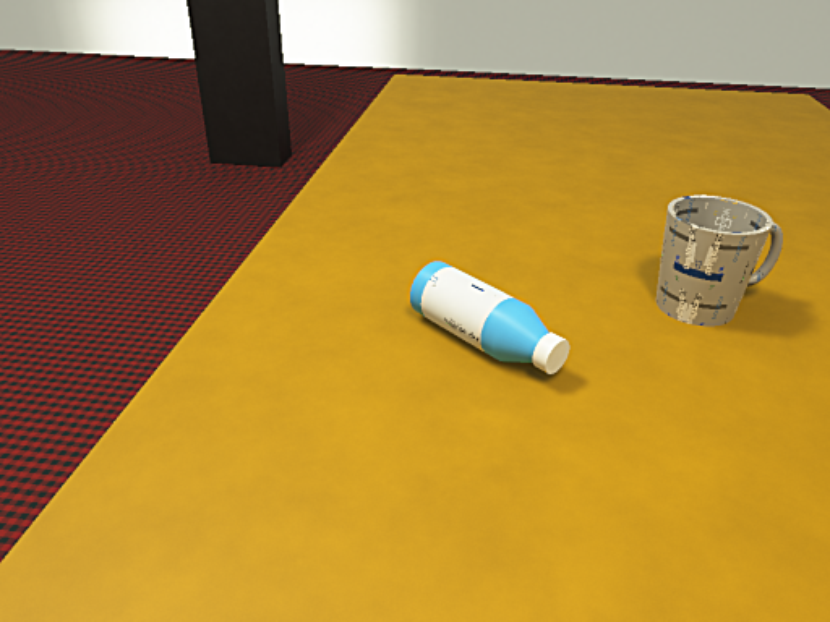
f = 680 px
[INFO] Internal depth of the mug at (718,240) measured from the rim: 0.09 m
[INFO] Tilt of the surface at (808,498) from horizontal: 0°
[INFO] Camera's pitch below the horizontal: 32°
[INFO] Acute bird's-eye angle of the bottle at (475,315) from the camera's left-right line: 48°
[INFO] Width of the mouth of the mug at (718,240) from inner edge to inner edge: 0.08 m
